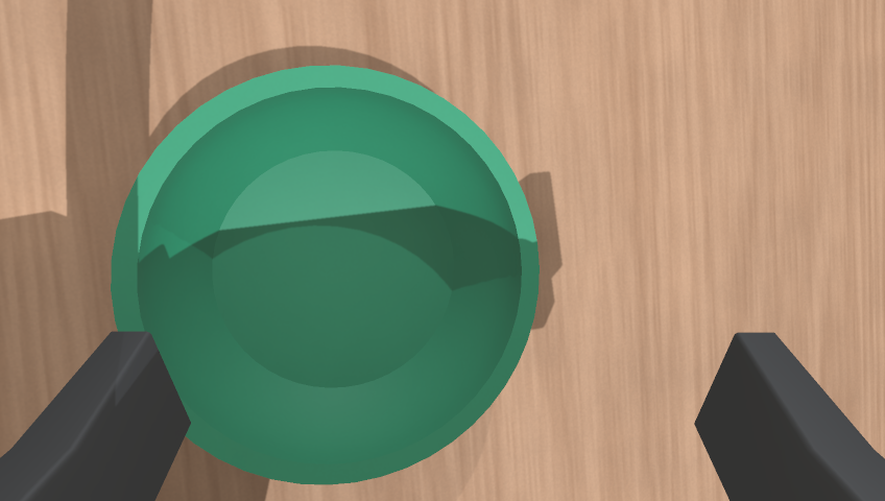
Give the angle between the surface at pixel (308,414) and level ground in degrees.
59 degrees

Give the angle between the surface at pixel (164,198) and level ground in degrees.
76 degrees

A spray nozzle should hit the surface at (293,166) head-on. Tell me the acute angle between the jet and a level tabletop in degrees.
90 degrees

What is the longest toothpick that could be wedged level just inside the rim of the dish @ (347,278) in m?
0.081m

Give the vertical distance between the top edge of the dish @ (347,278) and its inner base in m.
0.021m

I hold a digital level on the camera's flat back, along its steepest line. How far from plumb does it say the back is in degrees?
75 degrees

